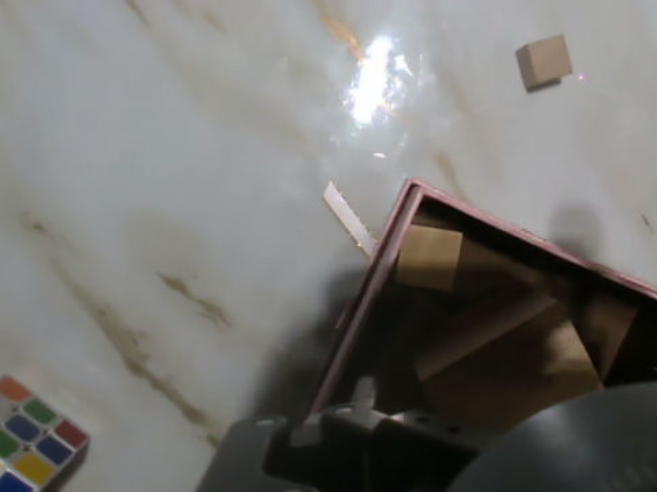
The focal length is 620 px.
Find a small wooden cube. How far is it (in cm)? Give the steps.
Position in the image: (545, 62)
Opposite edges: (520, 70), (568, 55)
Size in the image = √((568 − 520)² + (70 − 55)²) = 50 px
Real size ≈ 2.5 cm
Depth = focal length × real size / size in the image = 620 × 2.5 / 50 = 31.0 cm
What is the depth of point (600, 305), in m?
0.339
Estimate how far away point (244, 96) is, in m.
0.318
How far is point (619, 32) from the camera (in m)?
0.328
